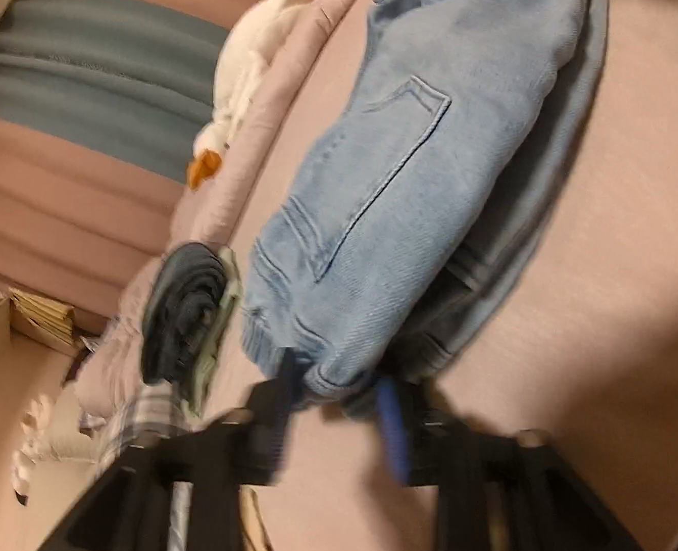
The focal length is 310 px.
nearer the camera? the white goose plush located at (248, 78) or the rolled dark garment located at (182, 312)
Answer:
the rolled dark garment
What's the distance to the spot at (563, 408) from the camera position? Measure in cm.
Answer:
6.5 centimeters
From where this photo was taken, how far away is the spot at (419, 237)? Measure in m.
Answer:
0.091 meters
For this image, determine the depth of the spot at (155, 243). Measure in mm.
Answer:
1188 millimeters
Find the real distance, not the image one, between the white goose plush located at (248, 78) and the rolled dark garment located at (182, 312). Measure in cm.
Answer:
60.2 centimeters
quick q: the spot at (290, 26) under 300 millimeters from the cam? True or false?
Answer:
false
